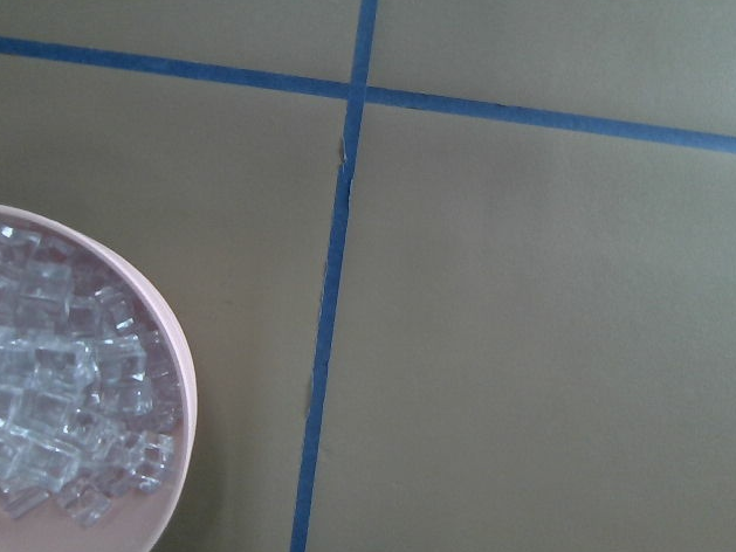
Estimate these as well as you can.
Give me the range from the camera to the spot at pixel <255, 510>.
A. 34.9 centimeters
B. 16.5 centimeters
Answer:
A. 34.9 centimeters
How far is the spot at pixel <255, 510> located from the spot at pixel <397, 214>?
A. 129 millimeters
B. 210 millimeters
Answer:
B. 210 millimeters
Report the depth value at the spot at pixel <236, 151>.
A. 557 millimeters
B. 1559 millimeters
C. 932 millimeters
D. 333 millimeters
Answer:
D. 333 millimeters
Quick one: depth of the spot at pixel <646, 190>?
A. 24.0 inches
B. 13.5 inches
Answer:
B. 13.5 inches
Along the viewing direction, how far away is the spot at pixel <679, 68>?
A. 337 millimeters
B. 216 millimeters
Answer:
A. 337 millimeters
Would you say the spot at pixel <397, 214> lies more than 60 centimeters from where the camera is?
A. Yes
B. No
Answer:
B. No
